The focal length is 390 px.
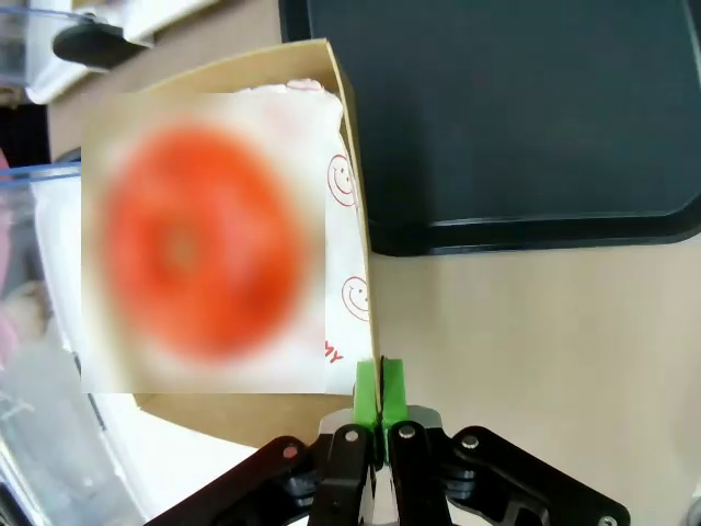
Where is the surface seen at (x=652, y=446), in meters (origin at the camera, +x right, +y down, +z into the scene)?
(0.219, 0.121, 0.219)

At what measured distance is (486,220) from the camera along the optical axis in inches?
8.34

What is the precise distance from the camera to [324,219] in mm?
174

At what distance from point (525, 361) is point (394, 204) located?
4.99 inches

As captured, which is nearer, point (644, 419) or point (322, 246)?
point (322, 246)

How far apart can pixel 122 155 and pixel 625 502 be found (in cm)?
42.5

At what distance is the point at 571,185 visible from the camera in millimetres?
192

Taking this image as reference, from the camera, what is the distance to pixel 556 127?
18.6 cm

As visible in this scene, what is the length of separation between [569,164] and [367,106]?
118 millimetres

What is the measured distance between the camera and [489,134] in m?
0.198

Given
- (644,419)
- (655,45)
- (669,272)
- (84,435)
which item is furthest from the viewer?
(84,435)

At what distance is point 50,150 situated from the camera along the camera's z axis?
11.91 inches

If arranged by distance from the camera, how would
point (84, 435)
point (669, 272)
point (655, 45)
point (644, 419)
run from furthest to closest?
point (84, 435) > point (644, 419) > point (669, 272) > point (655, 45)

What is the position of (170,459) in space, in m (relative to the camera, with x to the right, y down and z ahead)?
(-0.201, 0.188, 0.361)

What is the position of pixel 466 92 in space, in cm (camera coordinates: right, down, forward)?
(5.9, -10.5, 19.4)

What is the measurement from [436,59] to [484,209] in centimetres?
8.9

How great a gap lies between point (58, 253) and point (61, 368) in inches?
4.92

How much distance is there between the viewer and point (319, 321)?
0.597 feet

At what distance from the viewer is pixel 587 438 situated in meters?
0.233

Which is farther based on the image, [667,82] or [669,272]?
[669,272]

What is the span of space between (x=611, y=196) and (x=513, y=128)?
68 mm

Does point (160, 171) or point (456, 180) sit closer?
point (160, 171)

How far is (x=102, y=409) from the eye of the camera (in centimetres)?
36.9
